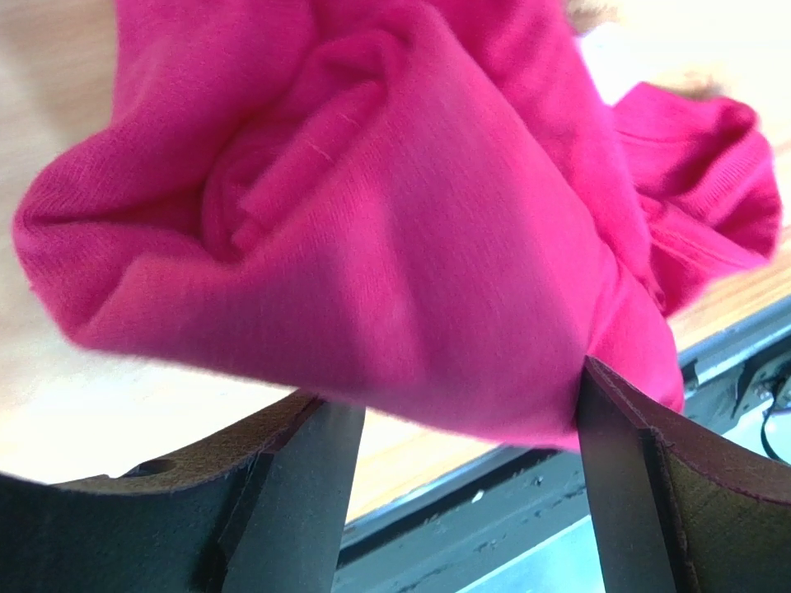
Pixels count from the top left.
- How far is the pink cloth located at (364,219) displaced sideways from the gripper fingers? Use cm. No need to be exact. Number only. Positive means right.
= -2
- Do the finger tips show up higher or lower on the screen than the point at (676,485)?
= higher
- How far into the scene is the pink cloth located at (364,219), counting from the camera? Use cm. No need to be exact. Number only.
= 10
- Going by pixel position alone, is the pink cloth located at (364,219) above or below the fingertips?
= above
